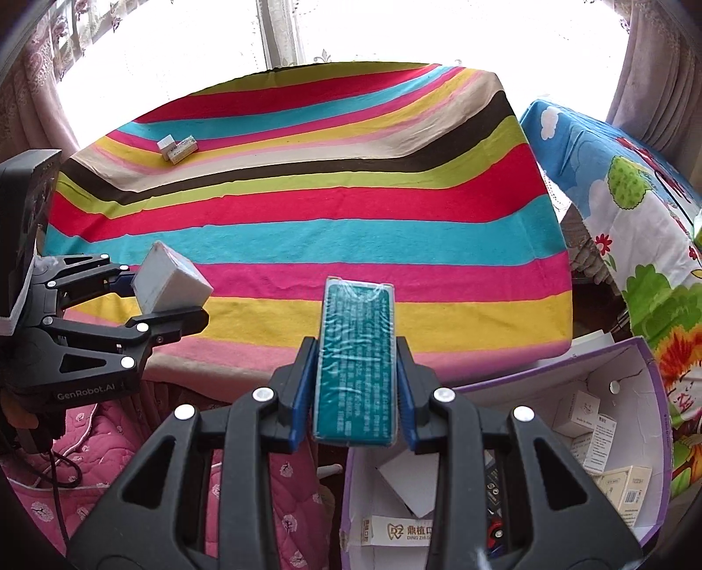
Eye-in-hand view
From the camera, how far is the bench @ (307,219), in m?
Around 0.296 metres.
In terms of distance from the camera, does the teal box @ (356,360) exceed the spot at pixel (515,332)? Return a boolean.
False
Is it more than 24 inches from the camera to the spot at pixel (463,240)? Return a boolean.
False
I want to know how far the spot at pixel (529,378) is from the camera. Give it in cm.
Around 16.3 centimetres.
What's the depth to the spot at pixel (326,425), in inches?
Around 3.2 inches.
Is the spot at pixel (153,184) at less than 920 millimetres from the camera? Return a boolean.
True
